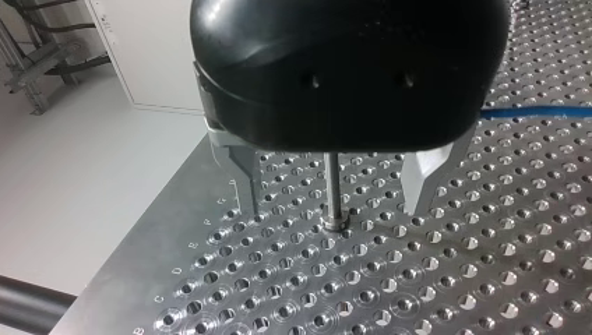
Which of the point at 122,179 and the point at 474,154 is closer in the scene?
the point at 474,154

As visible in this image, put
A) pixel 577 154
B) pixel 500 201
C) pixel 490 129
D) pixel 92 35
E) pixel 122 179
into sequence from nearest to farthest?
pixel 500 201 → pixel 577 154 → pixel 490 129 → pixel 122 179 → pixel 92 35

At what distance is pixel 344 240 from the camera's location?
0.261m

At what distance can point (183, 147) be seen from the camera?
5.019 ft

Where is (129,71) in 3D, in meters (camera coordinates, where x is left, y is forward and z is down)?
(0.653, 1.633, -0.404)

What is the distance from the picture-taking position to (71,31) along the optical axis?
6.034 feet

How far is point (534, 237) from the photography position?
0.248m

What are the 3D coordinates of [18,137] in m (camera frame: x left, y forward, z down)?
(1.121, 1.700, -0.159)

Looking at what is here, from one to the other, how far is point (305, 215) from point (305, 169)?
4.4 centimetres

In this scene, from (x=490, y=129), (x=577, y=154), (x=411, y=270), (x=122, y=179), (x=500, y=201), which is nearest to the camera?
(x=411, y=270)

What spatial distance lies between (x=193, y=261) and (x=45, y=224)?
4.219 feet

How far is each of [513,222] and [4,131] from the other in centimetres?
200.9

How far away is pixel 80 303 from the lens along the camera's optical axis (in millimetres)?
246

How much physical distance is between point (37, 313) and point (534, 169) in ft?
1.129

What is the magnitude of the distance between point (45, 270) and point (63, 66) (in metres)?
1.073

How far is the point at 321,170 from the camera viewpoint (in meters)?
0.311

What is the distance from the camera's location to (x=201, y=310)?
0.235 metres

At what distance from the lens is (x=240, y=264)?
255 mm

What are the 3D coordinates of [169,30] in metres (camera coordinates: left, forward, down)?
(0.442, 1.450, -0.501)

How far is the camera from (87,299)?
0.248 meters

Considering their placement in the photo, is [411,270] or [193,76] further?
[193,76]

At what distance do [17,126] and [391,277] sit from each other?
1968mm
